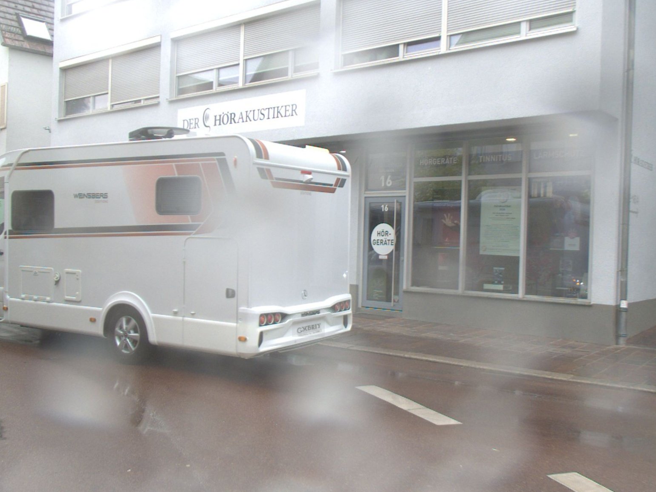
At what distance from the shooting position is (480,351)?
9.99 meters

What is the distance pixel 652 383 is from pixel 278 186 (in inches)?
193

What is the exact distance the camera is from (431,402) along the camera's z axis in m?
6.87

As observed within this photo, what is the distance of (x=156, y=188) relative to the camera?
8.15 metres

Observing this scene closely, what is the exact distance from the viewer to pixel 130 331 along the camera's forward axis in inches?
327

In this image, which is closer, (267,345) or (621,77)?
(267,345)

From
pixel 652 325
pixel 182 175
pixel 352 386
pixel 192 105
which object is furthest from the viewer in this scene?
pixel 192 105

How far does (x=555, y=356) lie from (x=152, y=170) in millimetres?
5985

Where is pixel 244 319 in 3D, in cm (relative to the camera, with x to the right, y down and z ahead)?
(-91, 76, 748)

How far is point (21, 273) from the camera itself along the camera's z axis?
949 cm

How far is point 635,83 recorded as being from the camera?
10859 mm

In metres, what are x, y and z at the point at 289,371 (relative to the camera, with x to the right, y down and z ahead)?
(-0.45, 1.40, 8.09)

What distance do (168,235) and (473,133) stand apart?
6.16 m

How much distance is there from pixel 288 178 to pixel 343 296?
176 cm

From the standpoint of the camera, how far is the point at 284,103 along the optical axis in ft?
46.1

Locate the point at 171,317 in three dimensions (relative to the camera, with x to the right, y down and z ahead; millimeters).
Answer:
(-1830, 797, 8016)

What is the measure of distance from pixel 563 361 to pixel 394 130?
5.09 metres

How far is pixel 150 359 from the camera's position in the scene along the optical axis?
26.3 ft

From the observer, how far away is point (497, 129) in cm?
1171

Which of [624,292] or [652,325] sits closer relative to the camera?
[624,292]

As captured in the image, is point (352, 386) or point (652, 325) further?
point (652, 325)

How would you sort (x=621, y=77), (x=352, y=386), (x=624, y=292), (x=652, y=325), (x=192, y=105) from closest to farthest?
(x=352, y=386) < (x=621, y=77) < (x=624, y=292) < (x=652, y=325) < (x=192, y=105)

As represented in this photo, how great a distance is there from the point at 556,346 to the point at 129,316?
20.5 feet
